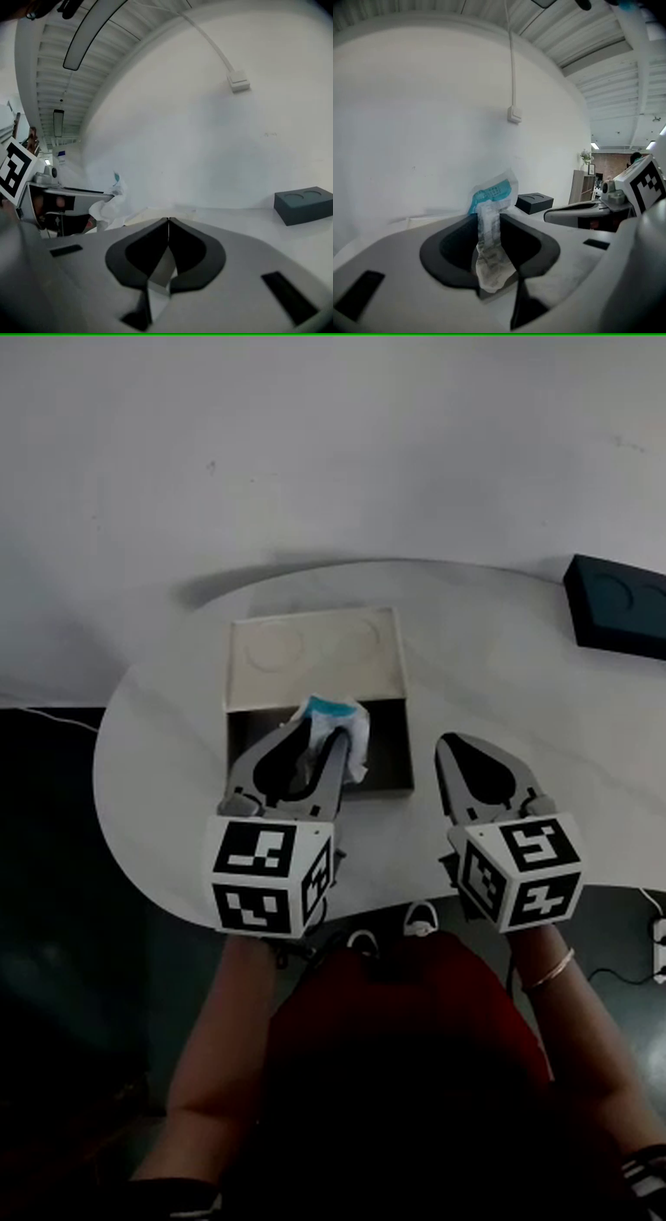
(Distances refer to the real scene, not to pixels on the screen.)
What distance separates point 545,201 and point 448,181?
0.591 m

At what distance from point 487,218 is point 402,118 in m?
0.553

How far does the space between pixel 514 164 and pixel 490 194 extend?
0.519 metres

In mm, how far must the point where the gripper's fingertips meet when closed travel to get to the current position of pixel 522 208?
518

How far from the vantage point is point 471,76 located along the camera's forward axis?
0.440 meters

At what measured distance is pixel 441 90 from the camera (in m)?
0.375

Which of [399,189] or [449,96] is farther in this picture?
[449,96]

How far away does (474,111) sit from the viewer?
0.472 meters

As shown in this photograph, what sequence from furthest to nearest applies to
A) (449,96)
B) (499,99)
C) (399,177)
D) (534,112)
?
(534,112)
(499,99)
(449,96)
(399,177)

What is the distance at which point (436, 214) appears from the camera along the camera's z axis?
16.25 inches

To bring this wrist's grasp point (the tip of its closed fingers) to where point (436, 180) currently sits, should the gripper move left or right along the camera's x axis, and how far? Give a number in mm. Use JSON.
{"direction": "left", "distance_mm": 295}

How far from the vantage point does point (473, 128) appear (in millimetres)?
478

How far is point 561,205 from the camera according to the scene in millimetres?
1012

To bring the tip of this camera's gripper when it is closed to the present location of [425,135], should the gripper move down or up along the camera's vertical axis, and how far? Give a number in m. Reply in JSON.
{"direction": "up", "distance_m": 0.201}

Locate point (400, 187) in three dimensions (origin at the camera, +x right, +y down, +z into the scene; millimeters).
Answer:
(-453, 97, 322)

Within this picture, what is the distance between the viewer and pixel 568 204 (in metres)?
1.120

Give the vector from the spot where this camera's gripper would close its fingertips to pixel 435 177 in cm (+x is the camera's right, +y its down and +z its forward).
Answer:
(-29.7, -0.2, 29.4)

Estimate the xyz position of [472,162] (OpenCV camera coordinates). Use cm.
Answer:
(-13.8, -2.2, 49.0)

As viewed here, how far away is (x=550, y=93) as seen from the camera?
2.658 ft

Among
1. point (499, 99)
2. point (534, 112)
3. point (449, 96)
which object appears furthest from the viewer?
point (534, 112)

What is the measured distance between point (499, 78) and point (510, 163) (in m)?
0.580

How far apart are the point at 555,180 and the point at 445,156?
37.26 inches

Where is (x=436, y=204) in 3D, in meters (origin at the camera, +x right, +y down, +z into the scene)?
(-0.312, 0.192, 0.411)

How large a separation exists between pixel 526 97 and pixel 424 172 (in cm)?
81.9

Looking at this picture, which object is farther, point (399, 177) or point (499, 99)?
point (499, 99)

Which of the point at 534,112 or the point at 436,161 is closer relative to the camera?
the point at 436,161

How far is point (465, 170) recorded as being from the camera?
0.475m
